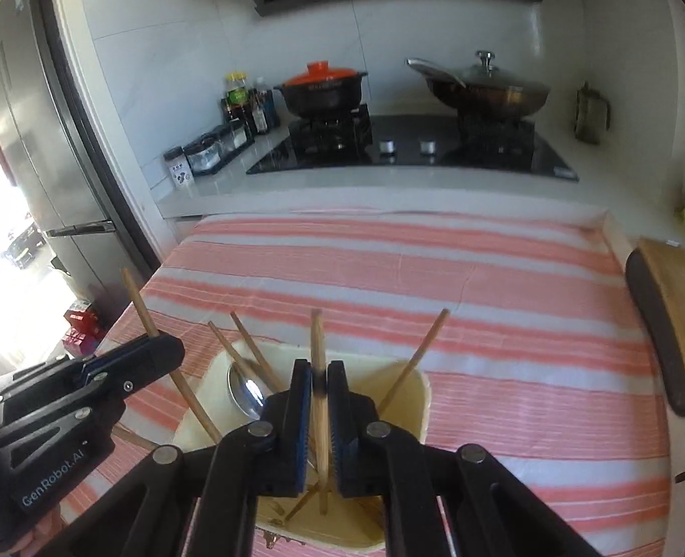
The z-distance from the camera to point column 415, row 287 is 41 cm.
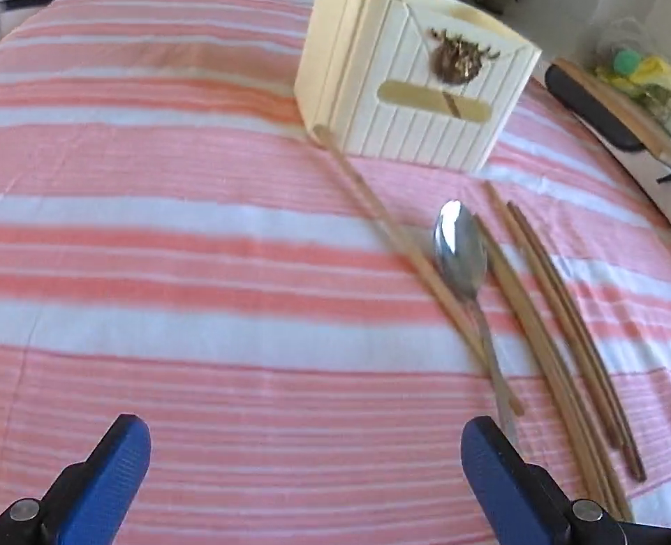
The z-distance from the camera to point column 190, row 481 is 14 cm.
